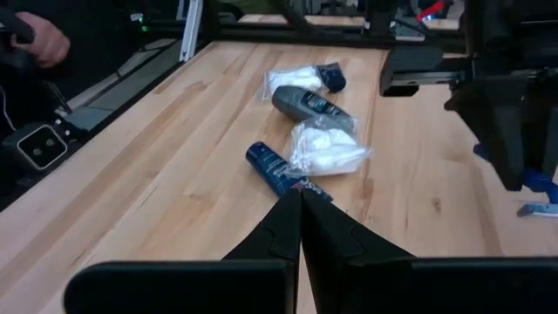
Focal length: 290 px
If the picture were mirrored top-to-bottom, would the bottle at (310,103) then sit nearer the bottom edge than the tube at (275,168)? Yes.
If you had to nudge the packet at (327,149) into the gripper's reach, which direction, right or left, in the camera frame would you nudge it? Left.
